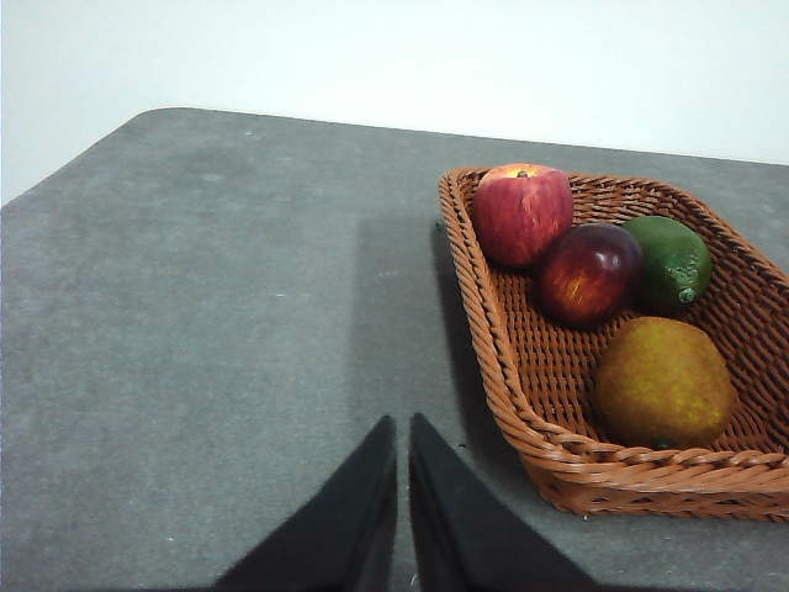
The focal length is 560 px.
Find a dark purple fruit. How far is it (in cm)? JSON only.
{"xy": [588, 273], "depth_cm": 32.4}
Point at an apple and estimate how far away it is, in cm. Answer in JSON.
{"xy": [524, 213], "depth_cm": 36.7}
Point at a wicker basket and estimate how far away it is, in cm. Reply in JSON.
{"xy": [518, 408], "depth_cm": 21.6}
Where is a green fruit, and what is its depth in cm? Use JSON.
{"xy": [668, 262], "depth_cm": 34.7}
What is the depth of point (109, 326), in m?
0.33
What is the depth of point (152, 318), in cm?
33.5
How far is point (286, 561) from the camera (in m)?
0.07
